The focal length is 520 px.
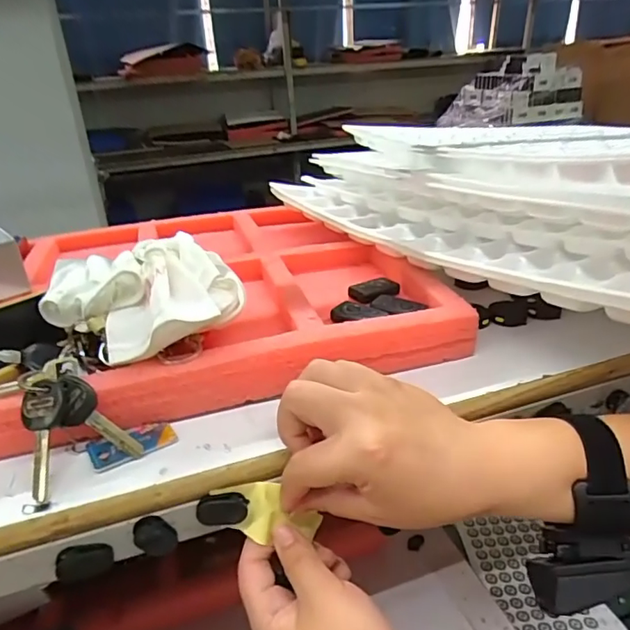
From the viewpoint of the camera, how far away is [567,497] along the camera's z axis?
0.936ft

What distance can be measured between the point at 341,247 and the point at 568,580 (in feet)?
1.086

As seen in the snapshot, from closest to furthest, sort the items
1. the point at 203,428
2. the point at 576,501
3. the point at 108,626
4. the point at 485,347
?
the point at 576,501, the point at 203,428, the point at 485,347, the point at 108,626

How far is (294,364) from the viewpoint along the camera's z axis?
34.7cm

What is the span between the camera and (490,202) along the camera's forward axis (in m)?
0.387

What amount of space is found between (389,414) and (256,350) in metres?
0.098

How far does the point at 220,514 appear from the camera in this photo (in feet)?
0.993

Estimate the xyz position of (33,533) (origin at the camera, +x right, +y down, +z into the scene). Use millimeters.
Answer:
(-149, 115, 275)

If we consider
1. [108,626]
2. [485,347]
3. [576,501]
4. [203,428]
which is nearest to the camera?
[576,501]

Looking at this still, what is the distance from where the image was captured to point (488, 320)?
431 mm

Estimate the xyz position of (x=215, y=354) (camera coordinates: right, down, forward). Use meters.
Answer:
(-0.065, 0.026, 0.338)

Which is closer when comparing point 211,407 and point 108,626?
point 211,407

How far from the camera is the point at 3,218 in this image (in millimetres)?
2356

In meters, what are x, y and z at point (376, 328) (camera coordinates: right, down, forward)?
(0.042, 0.009, 0.354)

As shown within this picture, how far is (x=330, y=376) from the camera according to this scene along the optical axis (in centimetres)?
30.0

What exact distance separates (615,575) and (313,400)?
0.661 ft

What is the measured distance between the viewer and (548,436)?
0.302 meters

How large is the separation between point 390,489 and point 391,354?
4.52 inches

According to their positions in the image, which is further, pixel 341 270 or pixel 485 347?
pixel 341 270

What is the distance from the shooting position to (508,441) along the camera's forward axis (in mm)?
298

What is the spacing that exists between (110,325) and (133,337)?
0.059ft

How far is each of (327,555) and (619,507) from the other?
17.0 cm
